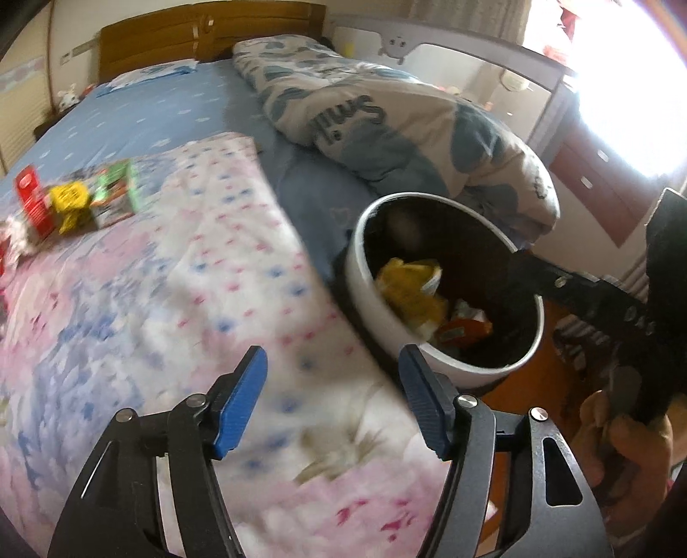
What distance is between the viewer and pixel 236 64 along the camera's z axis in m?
1.032

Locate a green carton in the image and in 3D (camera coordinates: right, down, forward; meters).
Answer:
(117,193), at (-0.209, -0.087, 0.186)

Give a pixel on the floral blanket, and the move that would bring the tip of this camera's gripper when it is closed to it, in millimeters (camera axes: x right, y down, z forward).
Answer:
(171, 300), offset (-113, -22, 33)

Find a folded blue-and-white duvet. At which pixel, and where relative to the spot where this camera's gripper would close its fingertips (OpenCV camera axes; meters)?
(385, 120), offset (0.085, -0.285, 0.219)

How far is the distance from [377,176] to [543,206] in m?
0.356

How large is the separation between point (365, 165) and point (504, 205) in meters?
0.282

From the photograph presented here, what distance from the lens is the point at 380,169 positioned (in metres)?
0.389

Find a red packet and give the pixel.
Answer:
[32, 201]

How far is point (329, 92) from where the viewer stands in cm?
36.1

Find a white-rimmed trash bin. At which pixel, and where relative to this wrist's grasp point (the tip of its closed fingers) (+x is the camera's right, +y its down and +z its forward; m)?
(447, 365), offset (0.074, 0.018, 0.022)

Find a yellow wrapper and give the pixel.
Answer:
[71, 207]

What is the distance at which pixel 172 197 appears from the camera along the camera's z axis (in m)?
0.230

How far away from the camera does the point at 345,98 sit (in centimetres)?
34.8

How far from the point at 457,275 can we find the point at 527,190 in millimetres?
261

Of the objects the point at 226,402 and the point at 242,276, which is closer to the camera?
the point at 226,402

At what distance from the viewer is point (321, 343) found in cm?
16.6

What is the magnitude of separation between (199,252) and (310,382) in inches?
5.23

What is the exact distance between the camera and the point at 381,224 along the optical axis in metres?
0.254

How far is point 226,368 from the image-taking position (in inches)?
5.68

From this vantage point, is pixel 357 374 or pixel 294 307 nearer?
pixel 357 374

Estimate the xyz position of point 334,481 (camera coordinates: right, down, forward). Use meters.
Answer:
(0.002, 0.108, 0.114)

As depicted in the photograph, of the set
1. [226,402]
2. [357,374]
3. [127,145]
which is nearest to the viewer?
[226,402]

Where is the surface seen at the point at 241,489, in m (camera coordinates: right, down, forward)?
(-0.048, 0.109, 0.102)
